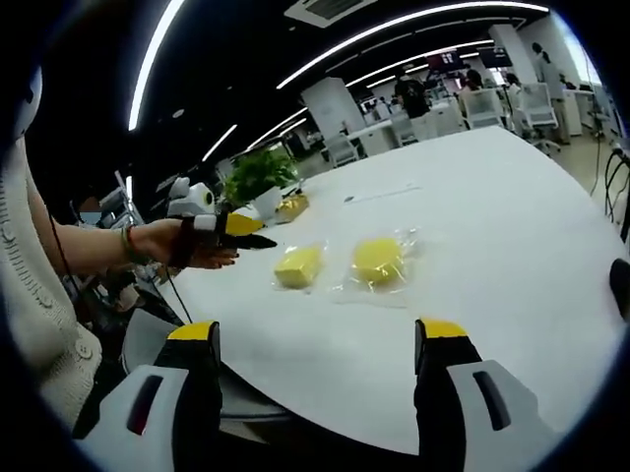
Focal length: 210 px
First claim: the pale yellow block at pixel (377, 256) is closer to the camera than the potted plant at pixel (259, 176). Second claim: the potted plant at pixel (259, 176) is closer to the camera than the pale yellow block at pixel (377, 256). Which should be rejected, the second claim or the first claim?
The second claim.
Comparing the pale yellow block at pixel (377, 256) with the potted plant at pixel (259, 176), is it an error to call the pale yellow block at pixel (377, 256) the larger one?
Yes.
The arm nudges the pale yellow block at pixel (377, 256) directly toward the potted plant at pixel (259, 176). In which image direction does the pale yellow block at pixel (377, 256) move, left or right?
Left.
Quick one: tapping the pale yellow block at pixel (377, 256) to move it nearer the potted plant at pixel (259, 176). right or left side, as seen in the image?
Right.
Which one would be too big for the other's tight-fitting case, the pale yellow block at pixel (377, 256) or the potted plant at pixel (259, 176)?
The potted plant.
